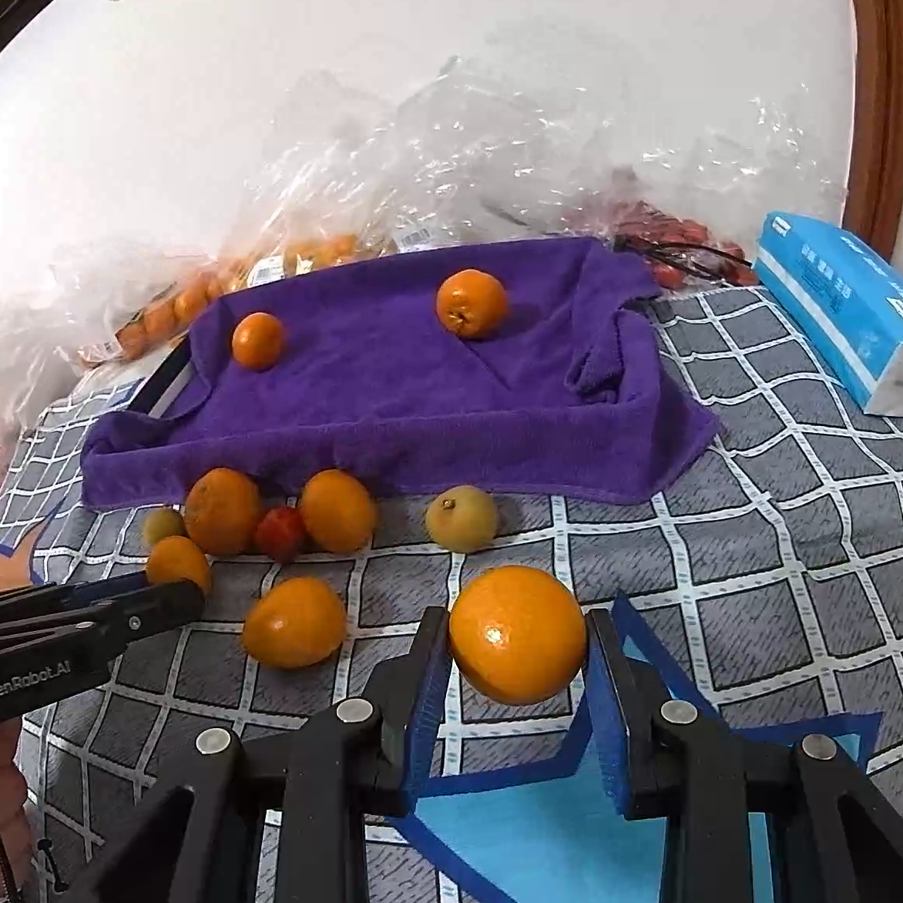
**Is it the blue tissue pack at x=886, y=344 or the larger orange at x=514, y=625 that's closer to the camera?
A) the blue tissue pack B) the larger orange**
B) the larger orange

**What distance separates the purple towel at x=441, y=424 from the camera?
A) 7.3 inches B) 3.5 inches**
A) 7.3 inches

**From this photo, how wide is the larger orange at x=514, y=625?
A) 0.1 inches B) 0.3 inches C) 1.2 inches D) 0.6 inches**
C) 1.2 inches

